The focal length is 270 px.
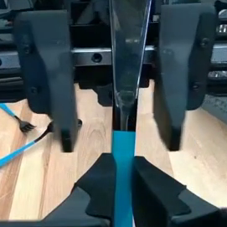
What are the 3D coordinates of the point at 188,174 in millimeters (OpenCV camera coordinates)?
(106, 87, 390)

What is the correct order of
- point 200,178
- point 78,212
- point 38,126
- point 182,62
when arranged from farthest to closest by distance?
point 38,126 → point 200,178 → point 182,62 → point 78,212

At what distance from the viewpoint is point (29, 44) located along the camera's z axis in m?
0.14

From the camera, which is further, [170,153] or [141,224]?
[170,153]

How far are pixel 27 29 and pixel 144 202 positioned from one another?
10.3cm

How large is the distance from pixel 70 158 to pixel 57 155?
2.4 cm

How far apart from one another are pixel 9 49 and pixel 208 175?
1.064 ft

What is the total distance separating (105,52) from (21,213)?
29.9 cm

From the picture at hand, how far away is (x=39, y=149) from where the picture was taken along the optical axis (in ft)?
1.48

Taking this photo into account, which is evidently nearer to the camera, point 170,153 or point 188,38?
point 188,38

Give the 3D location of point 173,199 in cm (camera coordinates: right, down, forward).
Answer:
(1.5, 2.1, 6.8)

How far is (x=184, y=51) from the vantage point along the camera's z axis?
13.0 cm

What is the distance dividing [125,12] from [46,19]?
0.05 metres

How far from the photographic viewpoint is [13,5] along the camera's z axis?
2.52 meters

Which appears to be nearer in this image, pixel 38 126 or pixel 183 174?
pixel 183 174

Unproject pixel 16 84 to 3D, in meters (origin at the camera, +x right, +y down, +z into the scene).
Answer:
(-0.063, -0.019, 0.172)

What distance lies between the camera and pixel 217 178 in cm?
38.1

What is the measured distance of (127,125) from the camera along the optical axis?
0.11 meters

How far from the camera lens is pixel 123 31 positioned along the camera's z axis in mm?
106

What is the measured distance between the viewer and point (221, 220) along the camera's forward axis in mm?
38

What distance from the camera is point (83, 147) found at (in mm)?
445

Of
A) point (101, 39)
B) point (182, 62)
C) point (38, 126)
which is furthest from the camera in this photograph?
point (38, 126)

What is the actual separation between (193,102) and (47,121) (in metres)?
0.38
